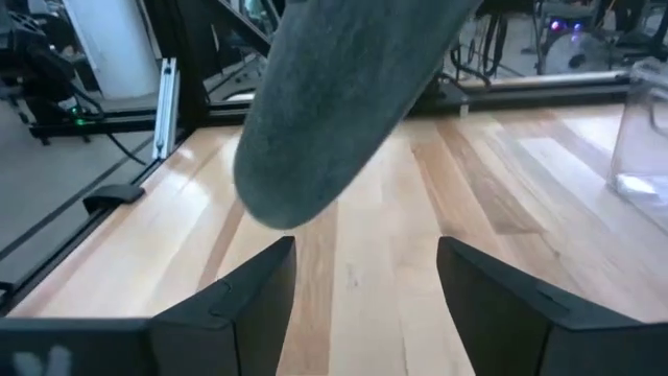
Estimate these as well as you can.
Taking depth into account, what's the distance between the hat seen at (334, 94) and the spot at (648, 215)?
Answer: 33 cm
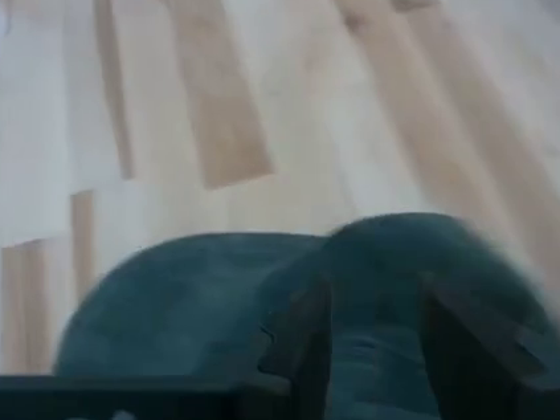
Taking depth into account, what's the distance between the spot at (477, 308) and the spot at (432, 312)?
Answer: 1 cm
